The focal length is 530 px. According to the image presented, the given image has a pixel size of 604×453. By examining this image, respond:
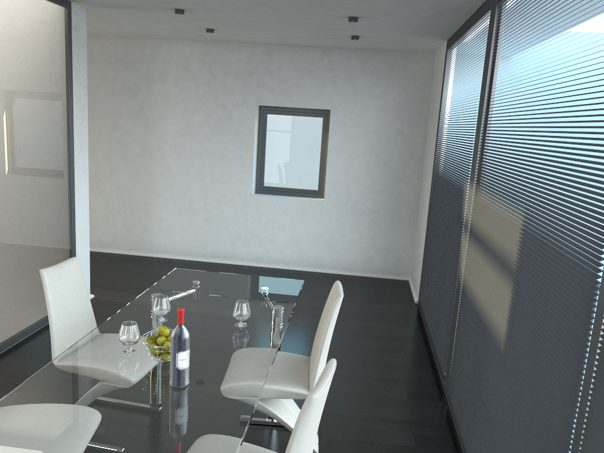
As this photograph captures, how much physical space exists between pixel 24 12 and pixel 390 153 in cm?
400

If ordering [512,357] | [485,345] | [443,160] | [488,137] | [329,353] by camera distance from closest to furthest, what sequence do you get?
[512,357] < [485,345] < [488,137] < [329,353] < [443,160]

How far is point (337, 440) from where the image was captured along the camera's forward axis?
314 centimetres

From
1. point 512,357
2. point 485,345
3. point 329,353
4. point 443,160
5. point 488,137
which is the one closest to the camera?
point 512,357

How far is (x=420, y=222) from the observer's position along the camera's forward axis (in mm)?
6144

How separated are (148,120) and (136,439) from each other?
5.40 m

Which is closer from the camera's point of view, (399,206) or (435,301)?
(435,301)

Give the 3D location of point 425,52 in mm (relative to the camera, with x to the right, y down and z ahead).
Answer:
(1405, -1983, 6070)

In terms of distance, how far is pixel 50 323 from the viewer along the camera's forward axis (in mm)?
2862

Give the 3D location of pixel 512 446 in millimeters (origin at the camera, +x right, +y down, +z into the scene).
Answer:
(879, 918, 2227)

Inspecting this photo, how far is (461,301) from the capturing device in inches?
138

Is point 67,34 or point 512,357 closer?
point 512,357

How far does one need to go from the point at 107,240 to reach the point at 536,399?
6.05 metres

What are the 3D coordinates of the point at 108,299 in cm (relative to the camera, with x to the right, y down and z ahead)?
(-190, 72, 525)

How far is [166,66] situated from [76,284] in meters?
4.10

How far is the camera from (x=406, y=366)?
13.8ft

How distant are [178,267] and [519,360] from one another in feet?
16.1

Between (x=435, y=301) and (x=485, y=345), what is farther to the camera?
(x=435, y=301)

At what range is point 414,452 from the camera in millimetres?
3080

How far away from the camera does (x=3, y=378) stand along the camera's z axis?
3612mm

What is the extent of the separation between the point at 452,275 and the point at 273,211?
315 cm

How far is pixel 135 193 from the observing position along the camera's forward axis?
22.3 ft

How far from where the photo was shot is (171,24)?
535cm
